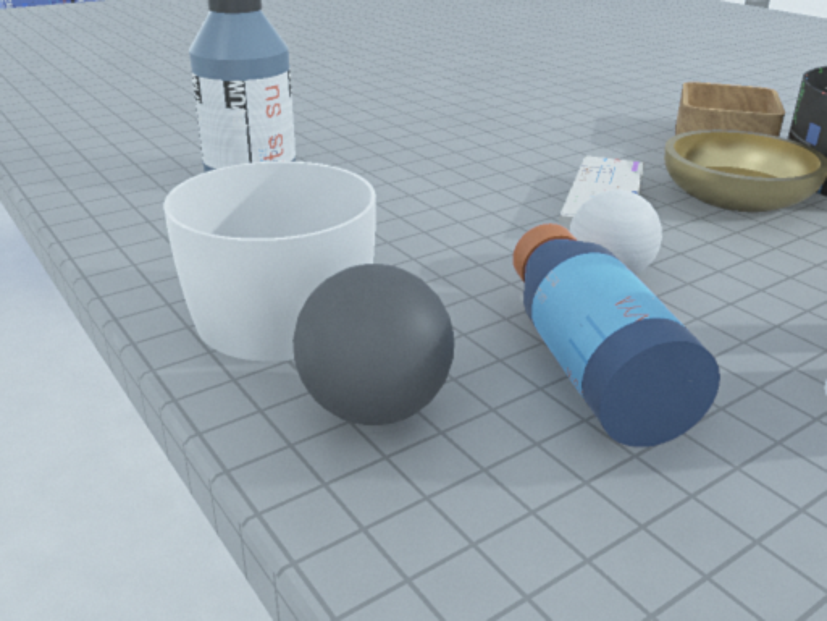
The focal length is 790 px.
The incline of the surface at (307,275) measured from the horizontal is 87 degrees.
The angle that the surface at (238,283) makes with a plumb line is 3 degrees.
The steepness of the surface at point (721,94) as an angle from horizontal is 89 degrees.
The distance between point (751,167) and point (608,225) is 200 millimetres.
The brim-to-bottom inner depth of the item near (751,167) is 20 millimetres.
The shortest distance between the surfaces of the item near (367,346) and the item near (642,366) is 41 millimetres.
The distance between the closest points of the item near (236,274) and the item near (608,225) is 98 millimetres.
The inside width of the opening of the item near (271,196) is 82 millimetres.
